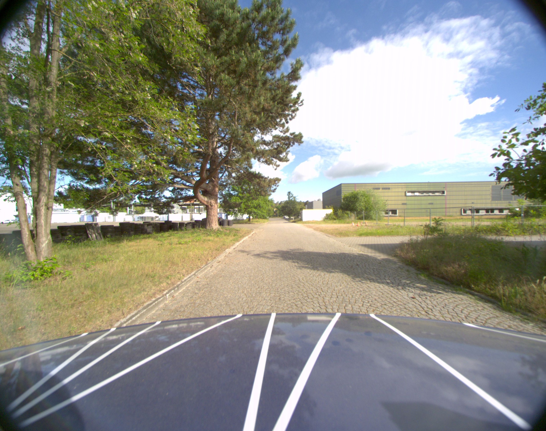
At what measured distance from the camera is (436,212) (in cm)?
5368

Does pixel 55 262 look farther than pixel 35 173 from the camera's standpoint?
Yes

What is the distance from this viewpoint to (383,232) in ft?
52.7

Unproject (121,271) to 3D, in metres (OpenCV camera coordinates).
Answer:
(-3.91, 1.37, 4.92)

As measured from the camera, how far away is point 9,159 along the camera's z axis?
380 cm

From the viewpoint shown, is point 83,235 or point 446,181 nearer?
point 83,235

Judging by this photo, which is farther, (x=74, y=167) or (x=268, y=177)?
(x=268, y=177)

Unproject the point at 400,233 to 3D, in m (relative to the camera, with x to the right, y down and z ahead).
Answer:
(8.87, 1.14, 13.43)

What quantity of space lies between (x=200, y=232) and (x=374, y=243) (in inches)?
478

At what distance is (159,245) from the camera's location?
883 centimetres

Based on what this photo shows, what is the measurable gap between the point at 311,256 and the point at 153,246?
6.91 metres

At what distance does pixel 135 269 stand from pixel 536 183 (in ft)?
31.2

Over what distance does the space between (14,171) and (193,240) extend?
697 centimetres

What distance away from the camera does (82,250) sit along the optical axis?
8.23 metres

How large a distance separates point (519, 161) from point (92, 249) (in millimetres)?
13196

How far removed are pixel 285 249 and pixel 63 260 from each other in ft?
25.2

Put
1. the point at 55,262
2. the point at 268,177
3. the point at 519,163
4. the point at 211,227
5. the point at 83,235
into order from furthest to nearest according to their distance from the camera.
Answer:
1. the point at 268,177
2. the point at 211,227
3. the point at 83,235
4. the point at 55,262
5. the point at 519,163

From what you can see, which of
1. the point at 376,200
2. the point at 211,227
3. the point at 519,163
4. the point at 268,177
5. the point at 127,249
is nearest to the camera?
the point at 519,163

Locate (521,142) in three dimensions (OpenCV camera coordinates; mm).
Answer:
(4576, -1387, 3548)

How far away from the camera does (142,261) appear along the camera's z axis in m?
5.73

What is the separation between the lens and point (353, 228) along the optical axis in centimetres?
2134

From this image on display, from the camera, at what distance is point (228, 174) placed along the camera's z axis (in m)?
20.4

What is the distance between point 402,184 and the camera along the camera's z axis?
5383cm
